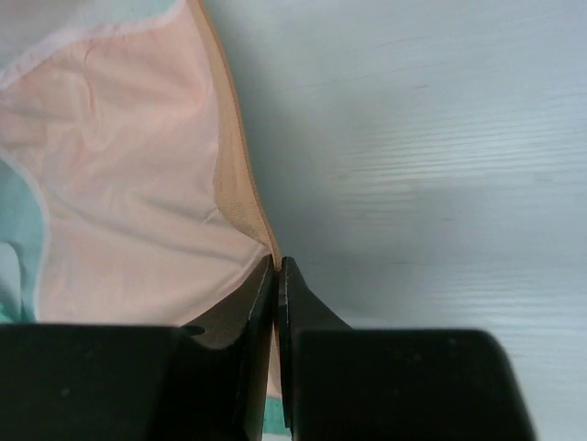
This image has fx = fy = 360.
### Which has the larger depth value, the spot at pixel (x=428, y=58) or the spot at pixel (x=272, y=286)?
the spot at pixel (x=428, y=58)

### Along the viewing direction, how far away is the spot at pixel (x=450, y=338)? In cm, please.
3.5 cm

### How far does the camera sit from the spot at pixel (x=571, y=329)? In cm, please.
16.7 cm

### Tell me if the spot at pixel (x=551, y=254) is farther away than the spot at pixel (x=230, y=18).
nope

### Camera distance of the spot at pixel (x=382, y=169)? In cm, please.
19.1 cm

### Calculate the distance from the spot at pixel (x=551, y=254) to the spot at pixel (x=571, y=329). In cm, please.
3.6 cm

